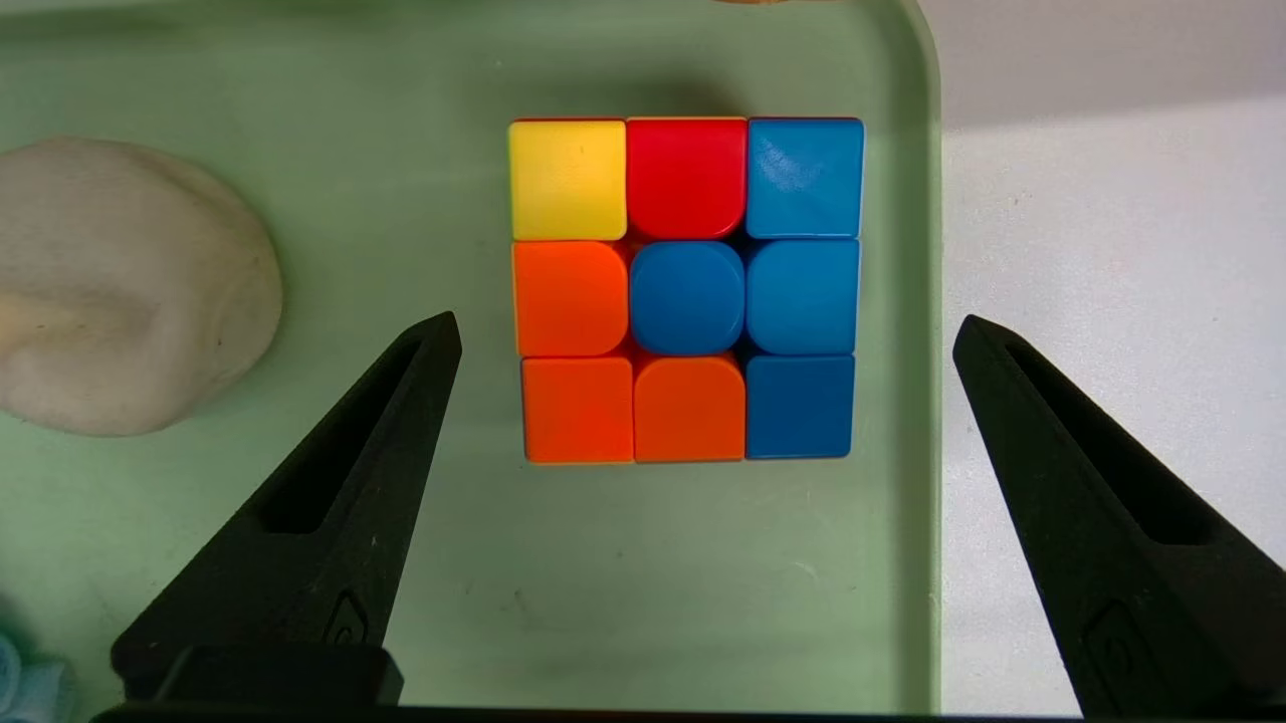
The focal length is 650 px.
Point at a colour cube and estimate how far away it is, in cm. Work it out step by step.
Location: (689, 214)
Edge pixels: (513, 292), (858, 287)
Size in the image = √((858 - 513)² + (292 - 287)²) = 345 px
True size ≈ 5.5 cm
Depth = focal length × true size / size in the image = 650 × 5.5 / 345 = 10.4 cm
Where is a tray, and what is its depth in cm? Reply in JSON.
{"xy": [676, 585], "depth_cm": 17.5}
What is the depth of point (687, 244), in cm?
10.3
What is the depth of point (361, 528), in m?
0.08
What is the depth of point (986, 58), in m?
0.15
